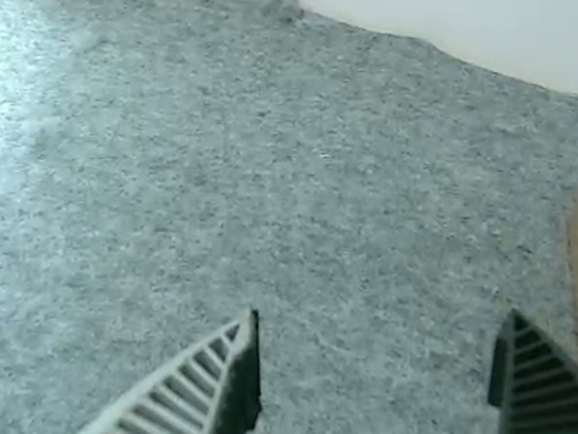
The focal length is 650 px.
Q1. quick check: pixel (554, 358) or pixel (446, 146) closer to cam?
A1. Pixel (554, 358)

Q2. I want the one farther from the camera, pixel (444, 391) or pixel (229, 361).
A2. Pixel (444, 391)

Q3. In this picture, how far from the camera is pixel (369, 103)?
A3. About 39.3 cm

